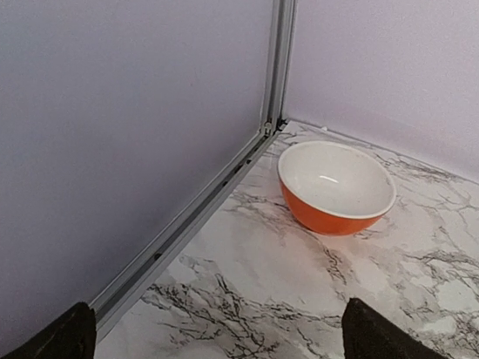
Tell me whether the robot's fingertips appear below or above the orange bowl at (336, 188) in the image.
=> below
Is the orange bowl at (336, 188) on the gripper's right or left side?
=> right
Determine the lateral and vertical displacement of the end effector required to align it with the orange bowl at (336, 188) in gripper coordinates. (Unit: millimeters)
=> 127 millimeters right, then 56 millimeters down
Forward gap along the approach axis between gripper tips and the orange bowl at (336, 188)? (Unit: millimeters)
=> 196 millimeters
